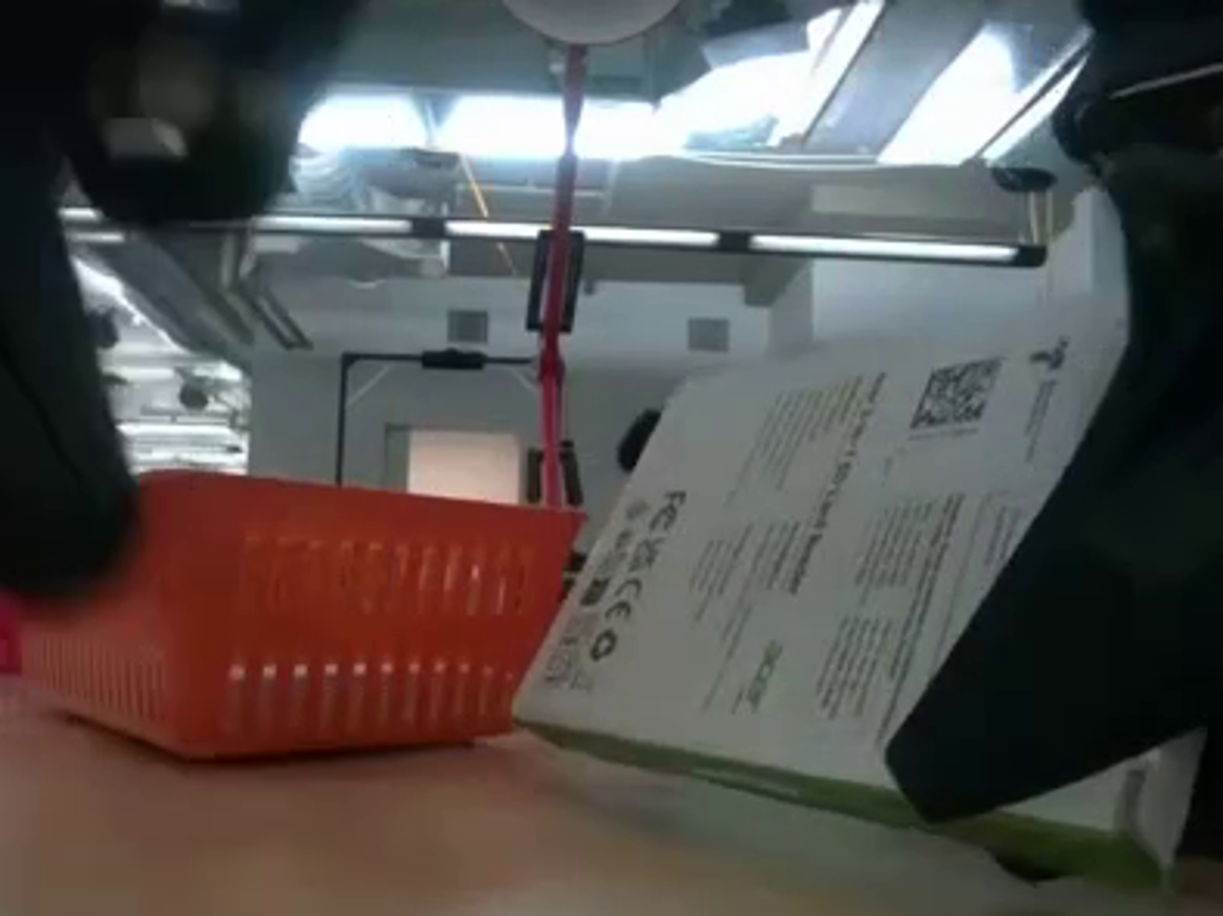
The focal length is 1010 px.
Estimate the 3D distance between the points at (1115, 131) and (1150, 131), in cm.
0.5
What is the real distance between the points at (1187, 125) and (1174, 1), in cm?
1.8
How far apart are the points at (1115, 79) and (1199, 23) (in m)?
0.012
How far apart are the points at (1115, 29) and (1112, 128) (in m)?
0.015
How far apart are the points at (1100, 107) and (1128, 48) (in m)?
0.009
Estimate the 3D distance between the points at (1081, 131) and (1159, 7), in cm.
2.4
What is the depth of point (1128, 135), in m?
0.161
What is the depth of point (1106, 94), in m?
0.153
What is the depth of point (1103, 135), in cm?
16.4
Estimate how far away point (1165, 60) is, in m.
0.144
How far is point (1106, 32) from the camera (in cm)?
16.0
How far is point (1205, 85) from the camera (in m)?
0.144
